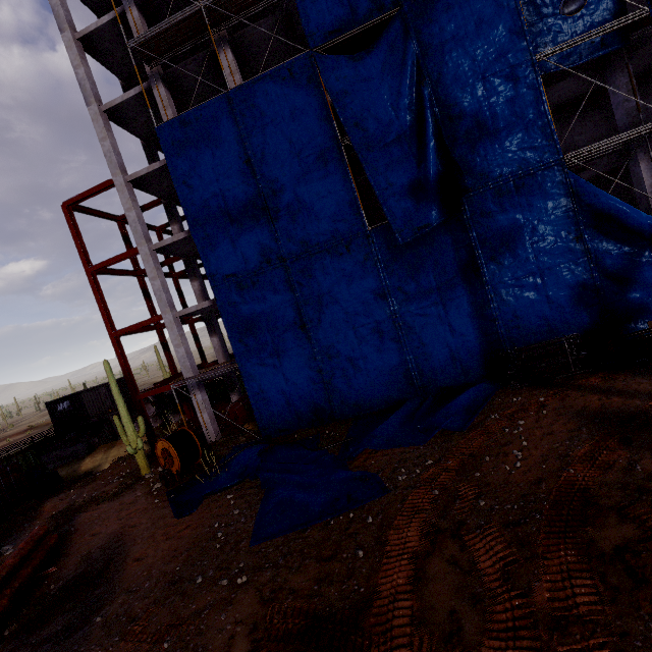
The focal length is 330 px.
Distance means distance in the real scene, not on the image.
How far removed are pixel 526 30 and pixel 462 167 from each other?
17.6 feet

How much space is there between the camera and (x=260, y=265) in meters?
15.4

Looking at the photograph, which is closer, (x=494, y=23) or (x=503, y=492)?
(x=503, y=492)

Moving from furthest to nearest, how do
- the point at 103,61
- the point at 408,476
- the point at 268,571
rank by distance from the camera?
the point at 103,61 > the point at 408,476 > the point at 268,571

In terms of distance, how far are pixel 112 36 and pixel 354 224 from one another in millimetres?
18085

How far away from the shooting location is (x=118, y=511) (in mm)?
13609

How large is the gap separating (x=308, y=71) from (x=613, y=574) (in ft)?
59.6

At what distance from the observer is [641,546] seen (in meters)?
5.40

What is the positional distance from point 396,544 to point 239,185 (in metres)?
14.9

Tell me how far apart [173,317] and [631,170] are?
23.4m

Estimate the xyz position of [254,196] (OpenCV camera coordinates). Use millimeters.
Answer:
(-3324, -6011, 15086)

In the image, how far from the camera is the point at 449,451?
32.8 feet

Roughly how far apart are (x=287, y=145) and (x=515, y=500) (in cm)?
1523

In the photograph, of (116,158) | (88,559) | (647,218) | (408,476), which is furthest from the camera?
(116,158)

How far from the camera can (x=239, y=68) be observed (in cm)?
1823

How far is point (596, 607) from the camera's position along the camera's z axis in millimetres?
4750

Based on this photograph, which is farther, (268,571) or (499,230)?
(499,230)

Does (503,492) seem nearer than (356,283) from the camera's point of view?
Yes

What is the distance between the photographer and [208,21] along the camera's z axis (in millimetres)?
15578

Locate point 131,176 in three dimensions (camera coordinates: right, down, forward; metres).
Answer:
(-10.83, -8.33, 18.19)

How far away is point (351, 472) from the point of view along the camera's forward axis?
1020 centimetres

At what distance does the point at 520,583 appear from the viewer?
215 inches

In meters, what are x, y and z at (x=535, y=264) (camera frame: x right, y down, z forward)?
(8.64, -2.54, 13.45)
